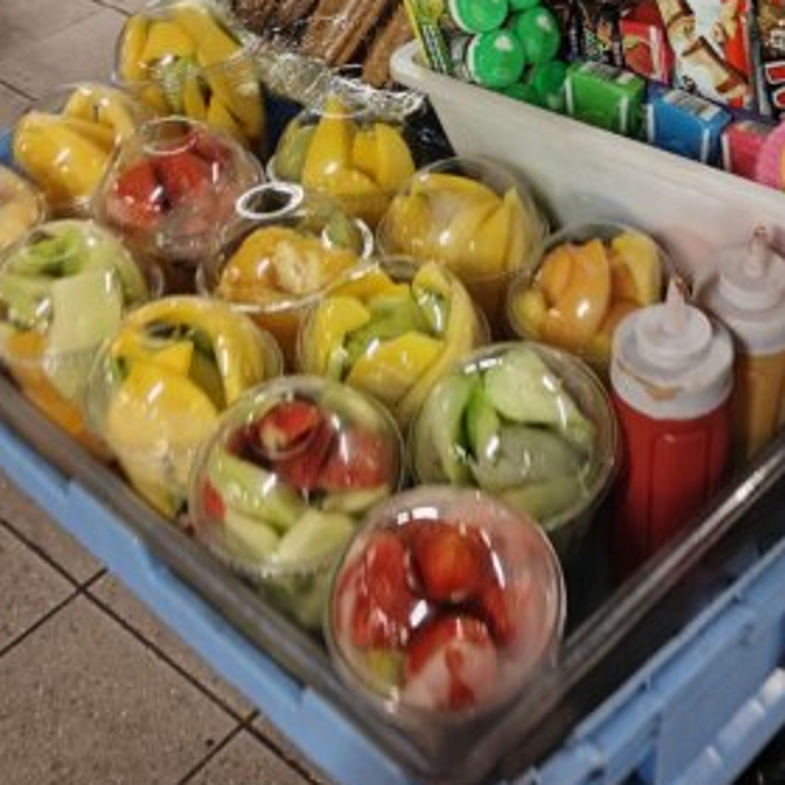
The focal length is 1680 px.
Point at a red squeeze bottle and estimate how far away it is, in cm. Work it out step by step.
Pixel: (668, 421)
Opposite edges: (637, 567), (679, 284)
Size in the image = √((679 - 637)² + (567 - 284)²) = 286 px
True size ≈ 16.1 cm
Depth = focal length × true size / size in the image = 1680 × 16.1 / 286 = 94.6 cm
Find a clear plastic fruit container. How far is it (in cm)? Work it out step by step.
Pixel: (292, 486)
Opposite edges: (259, 592), (337, 385)
Size in the image = √((337 - 259)² + (592 - 385)²) = 221 px
True size ≈ 12.4 cm
Depth = focal length × true size / size in the image = 1680 × 12.4 / 221 = 94.3 cm
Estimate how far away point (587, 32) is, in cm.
116.5
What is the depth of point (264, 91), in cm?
141.0
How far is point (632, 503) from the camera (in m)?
0.977
